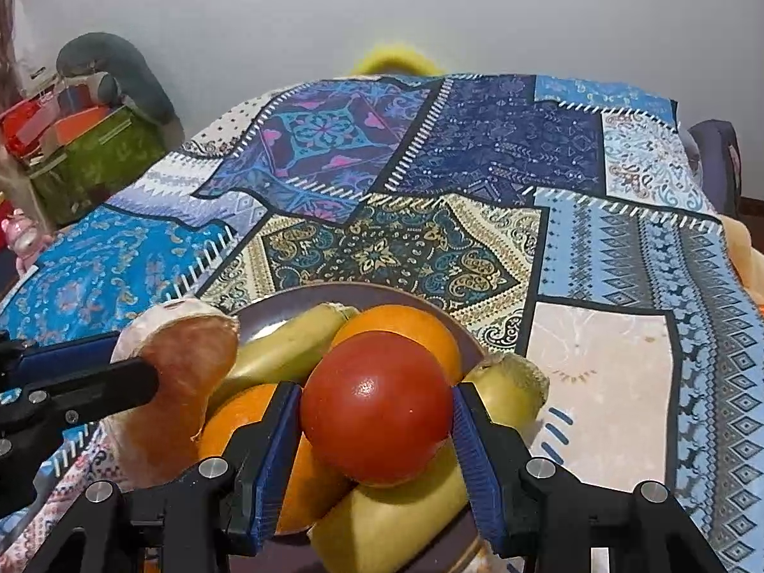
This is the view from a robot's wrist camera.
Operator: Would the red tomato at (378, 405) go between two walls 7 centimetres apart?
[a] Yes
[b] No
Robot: [a]
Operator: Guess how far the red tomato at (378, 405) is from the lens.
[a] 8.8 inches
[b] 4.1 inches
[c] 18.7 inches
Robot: [b]
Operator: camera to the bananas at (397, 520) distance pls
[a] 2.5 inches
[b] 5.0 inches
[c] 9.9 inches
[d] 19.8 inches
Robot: [b]
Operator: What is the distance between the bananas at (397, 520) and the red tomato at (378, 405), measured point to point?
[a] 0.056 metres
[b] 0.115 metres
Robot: [a]
